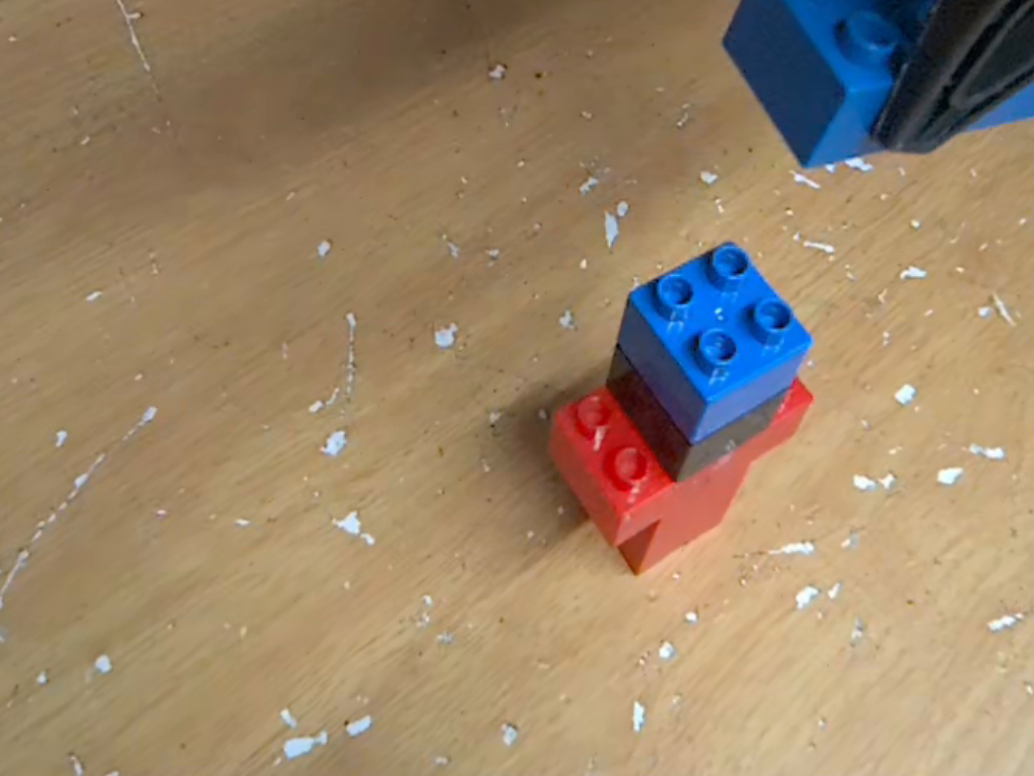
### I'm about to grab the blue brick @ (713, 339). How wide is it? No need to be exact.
approx. 0.03 m

